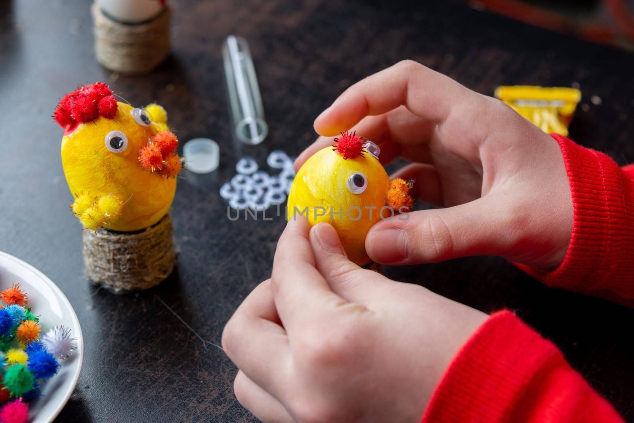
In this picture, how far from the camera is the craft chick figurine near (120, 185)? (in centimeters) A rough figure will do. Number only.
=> 32
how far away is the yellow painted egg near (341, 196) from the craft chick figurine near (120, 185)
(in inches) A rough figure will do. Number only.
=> 3
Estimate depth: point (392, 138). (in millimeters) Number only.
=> 382
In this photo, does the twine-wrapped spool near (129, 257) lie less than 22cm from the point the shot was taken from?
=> No
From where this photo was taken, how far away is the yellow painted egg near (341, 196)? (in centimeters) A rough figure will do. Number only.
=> 31
